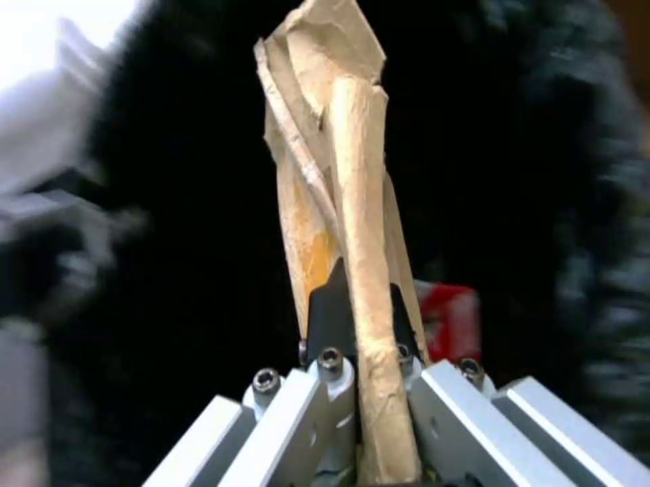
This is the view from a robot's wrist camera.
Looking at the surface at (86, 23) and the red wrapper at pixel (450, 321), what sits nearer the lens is the red wrapper at pixel (450, 321).
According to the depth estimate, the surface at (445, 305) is 26.4 centimeters from the camera.
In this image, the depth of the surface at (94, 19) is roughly 40.8 centimeters.
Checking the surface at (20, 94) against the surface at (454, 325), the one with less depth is the surface at (454, 325).
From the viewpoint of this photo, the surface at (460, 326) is 26.6 centimeters away.
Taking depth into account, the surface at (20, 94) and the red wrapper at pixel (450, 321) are 50.0 centimeters apart.
